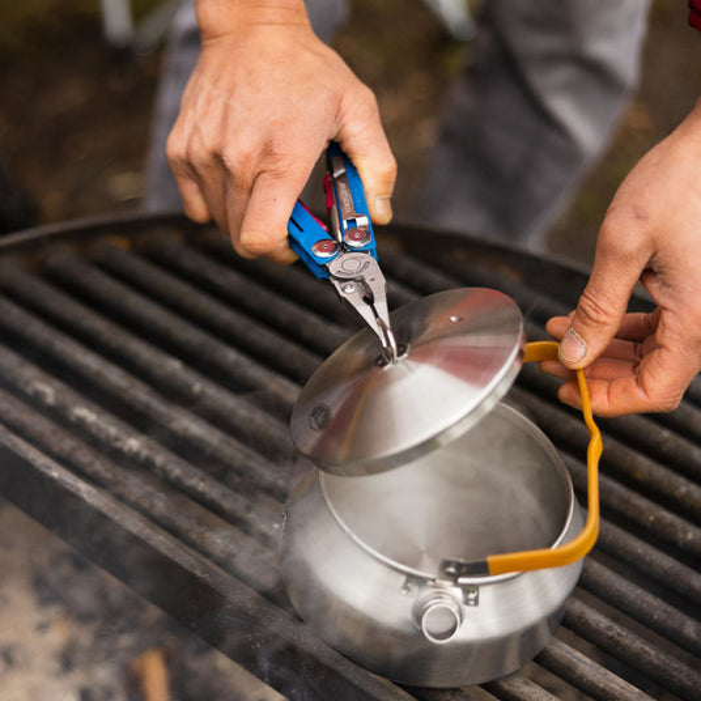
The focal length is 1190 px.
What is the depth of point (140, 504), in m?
0.66
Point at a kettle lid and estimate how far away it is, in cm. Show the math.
Location: (413, 385)
Opposite edges: (301, 453), (521, 314)
Apparent span = √((521 − 301)² + (453 − 314)²) = 260 px
True span ≈ 11.8 cm
Depth = focal length × true span / apparent span = 1190 × 11.8 / 260 = 54.0 cm
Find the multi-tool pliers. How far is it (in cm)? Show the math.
Location: (345, 246)
Opposite edges: (330, 144), (387, 359)
Apparent span = √((387 − 330)² + (359 − 144)²) = 222 px
True span ≈ 11.6 cm
Depth = focal length × true span / apparent span = 1190 × 11.6 / 222 = 62.2 cm
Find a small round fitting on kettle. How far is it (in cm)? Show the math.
Location: (438, 616)
Opposite edges: (432, 590), (445, 641)
Apparent span = √((445 − 432)² + (641 − 590)²) = 53 px
True span ≈ 2.4 cm
Depth = focal length × true span / apparent span = 1190 × 2.4 / 53 = 53.9 cm
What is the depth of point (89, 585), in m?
0.73
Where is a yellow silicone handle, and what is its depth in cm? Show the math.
Location: (591, 519)
Opposite edges: (549, 566), (557, 344)
Apparent span = √((557 − 549)² + (566 − 344)²) = 222 px
True span ≈ 9.8 cm
Depth = focal length × true span / apparent span = 1190 × 9.8 / 222 = 52.5 cm
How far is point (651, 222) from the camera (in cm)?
58.5
